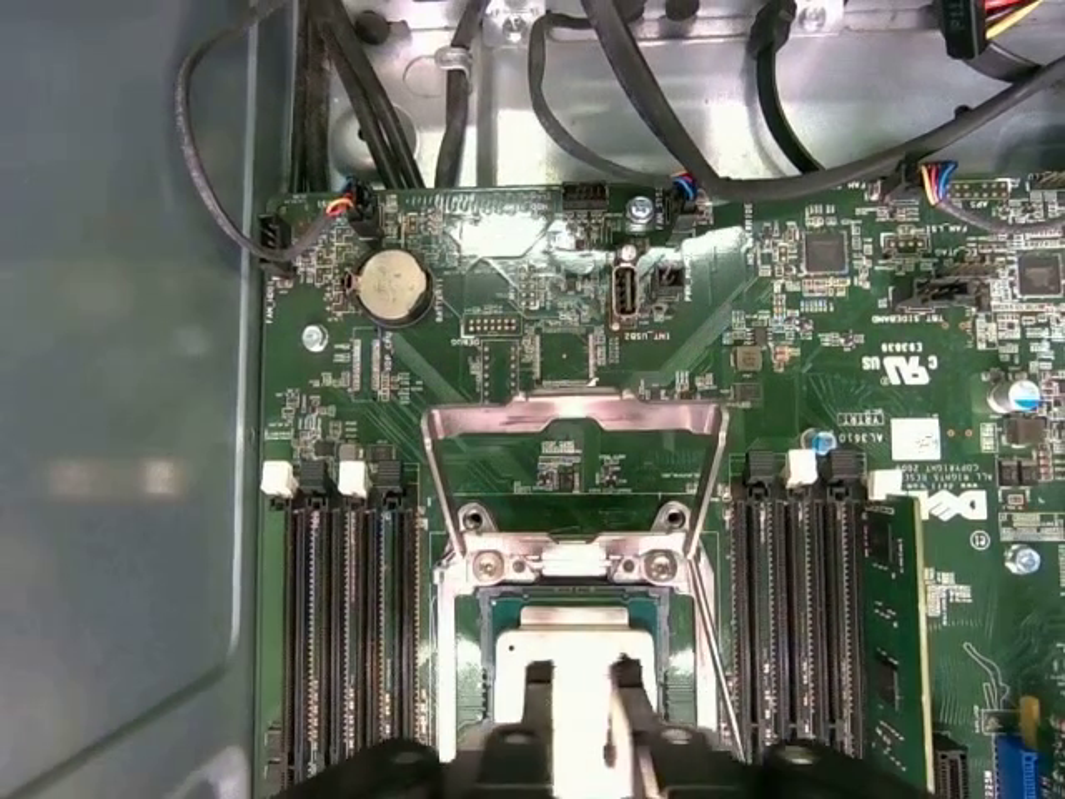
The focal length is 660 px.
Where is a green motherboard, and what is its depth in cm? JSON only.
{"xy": [816, 387], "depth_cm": 18.2}
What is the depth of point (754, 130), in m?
0.202
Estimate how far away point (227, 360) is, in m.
0.179
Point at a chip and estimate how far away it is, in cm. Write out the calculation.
Location: (1037, 267)
Endpoints: (1040, 253), (1040, 295)
Size in the image = 295 - 253 = 42 px
Physical size ≈ 1.2 cm
Distance from the camera = focal length * physical size / size in the image = 660 * 1.2 / 42 = 18.9 cm
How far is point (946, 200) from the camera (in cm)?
16.7
